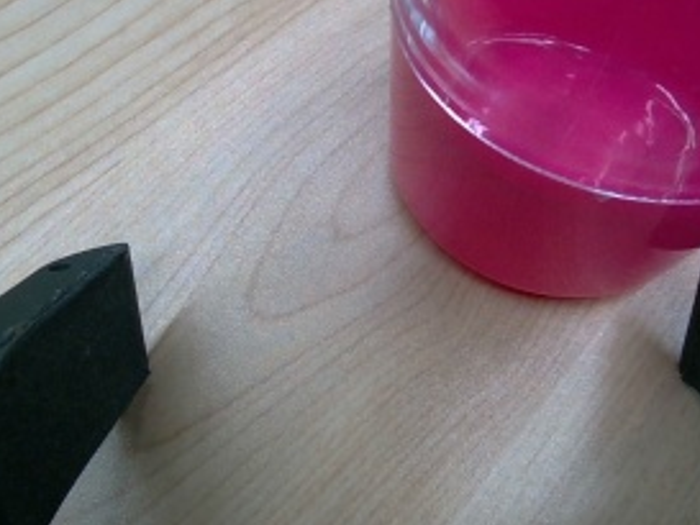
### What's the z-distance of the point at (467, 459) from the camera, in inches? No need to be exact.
3 in

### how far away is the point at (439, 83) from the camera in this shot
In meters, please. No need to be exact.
0.07 m

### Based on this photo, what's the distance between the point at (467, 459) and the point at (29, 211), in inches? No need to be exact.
4 in

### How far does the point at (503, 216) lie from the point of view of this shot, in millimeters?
80 mm

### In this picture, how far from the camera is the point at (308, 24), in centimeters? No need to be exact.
13 cm

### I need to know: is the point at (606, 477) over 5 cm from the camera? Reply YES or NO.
YES

